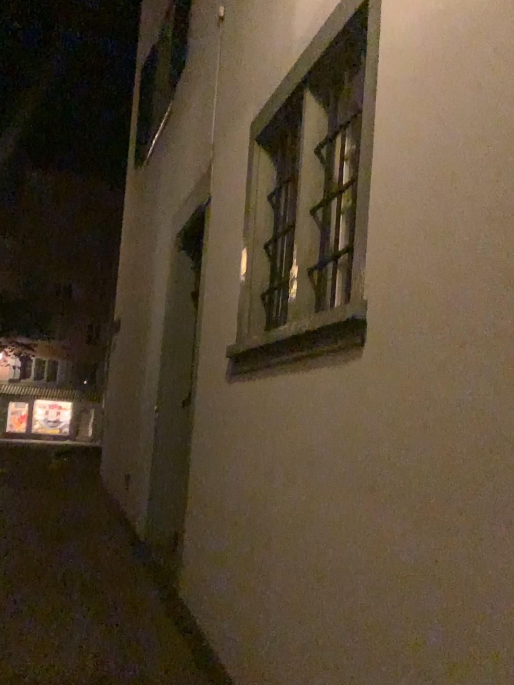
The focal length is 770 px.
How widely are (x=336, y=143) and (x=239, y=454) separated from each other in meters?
1.69

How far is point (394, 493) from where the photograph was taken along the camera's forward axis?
230cm

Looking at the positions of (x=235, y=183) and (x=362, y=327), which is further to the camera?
(x=235, y=183)

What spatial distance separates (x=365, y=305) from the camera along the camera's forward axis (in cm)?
266

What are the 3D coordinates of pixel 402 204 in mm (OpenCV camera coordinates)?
(463, -440, 2470)

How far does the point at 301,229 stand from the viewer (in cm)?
374

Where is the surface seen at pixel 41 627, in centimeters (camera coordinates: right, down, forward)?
(-136, 179, 481)

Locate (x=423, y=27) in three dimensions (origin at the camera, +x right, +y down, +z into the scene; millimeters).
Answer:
(524, -990, 2440)

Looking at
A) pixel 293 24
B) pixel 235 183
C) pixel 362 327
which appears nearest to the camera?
pixel 362 327

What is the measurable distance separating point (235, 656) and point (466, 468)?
2.24 m

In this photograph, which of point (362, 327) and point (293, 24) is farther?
point (293, 24)

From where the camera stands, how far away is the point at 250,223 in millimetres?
4546

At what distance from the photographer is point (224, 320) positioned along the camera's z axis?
15.8 feet

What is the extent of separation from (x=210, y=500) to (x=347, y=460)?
210 centimetres

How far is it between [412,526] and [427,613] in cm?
24

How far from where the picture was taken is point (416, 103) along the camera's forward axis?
2.44 m

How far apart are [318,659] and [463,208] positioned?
5.39 ft

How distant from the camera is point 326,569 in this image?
8.97 ft

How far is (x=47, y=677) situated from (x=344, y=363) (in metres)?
2.57

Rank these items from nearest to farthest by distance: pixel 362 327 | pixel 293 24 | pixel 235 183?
pixel 362 327, pixel 293 24, pixel 235 183

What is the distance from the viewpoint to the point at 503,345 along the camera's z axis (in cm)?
184

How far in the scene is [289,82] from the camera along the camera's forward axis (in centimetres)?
373
